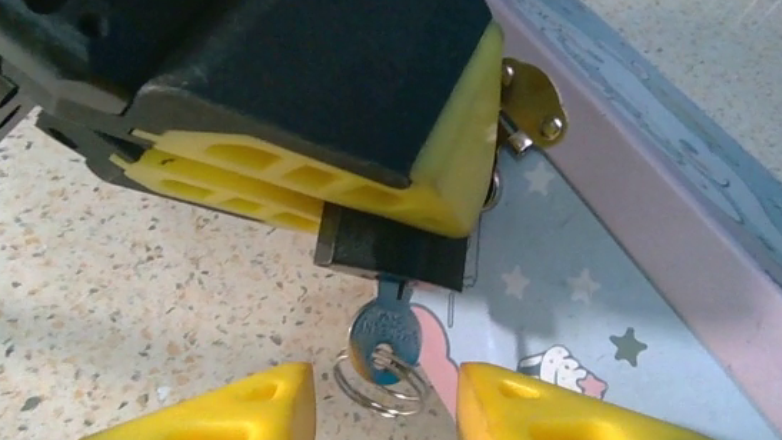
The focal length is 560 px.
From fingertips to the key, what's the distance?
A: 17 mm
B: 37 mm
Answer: A
